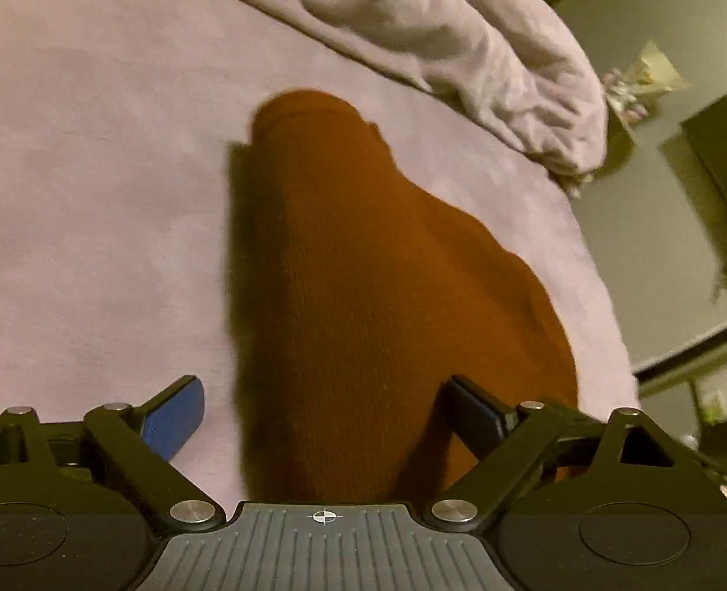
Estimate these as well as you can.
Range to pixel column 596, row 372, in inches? Approximately 17.1 in.
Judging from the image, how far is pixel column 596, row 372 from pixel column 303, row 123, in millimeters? About 414 mm.
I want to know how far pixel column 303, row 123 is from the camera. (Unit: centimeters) Estimated at 18.0 cm.
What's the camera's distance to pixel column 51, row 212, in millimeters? Looks like 133 mm.
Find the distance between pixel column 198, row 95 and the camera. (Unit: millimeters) Approximately 212 mm.
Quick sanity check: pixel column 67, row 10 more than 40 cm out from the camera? No.
